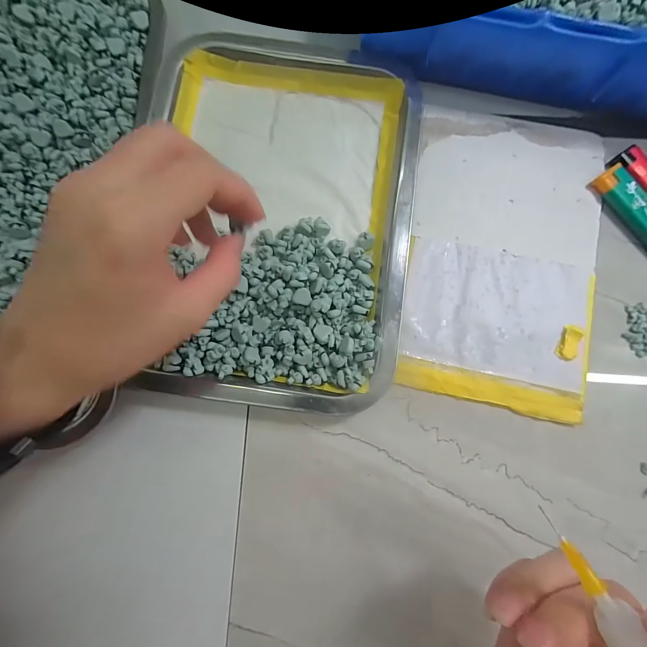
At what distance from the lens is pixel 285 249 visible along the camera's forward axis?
238 mm

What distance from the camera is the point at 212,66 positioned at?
0.257 m

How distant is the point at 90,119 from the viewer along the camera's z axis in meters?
0.252

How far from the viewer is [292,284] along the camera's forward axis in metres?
0.220

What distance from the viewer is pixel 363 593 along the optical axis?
0.217 metres

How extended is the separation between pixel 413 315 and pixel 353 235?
7.4cm

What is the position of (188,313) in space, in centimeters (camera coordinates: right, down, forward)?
(-5.6, -0.4, 14.0)

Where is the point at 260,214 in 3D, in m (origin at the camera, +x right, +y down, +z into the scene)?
(-0.030, -0.052, 0.160)

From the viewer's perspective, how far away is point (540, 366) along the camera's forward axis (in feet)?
0.757

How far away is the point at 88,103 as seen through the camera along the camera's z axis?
0.252 metres

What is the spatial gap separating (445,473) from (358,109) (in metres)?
0.279

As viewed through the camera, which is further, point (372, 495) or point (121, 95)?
point (121, 95)

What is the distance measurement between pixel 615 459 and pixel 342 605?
20.6 centimetres

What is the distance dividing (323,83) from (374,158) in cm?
7.3

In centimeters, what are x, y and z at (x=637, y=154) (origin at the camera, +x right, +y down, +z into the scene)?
(23.1, -12.4, 24.6)

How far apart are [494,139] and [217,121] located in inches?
8.48

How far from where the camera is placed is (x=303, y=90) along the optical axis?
265 mm

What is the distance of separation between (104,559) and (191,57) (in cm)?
38.3

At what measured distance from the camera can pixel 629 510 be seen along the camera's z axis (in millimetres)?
221

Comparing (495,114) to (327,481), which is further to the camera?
(495,114)

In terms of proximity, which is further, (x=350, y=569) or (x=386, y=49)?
(x=386, y=49)
